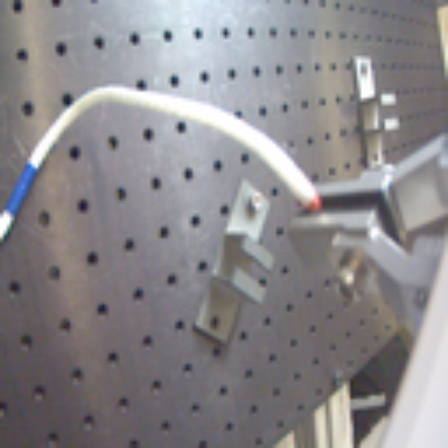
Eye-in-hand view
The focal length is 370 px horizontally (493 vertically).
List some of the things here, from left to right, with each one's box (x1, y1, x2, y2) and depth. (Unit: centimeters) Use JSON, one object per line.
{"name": "metal bracket", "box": [196, 182, 273, 343], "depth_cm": 24.8}
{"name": "metal bracket", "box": [354, 56, 399, 168], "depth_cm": 35.9}

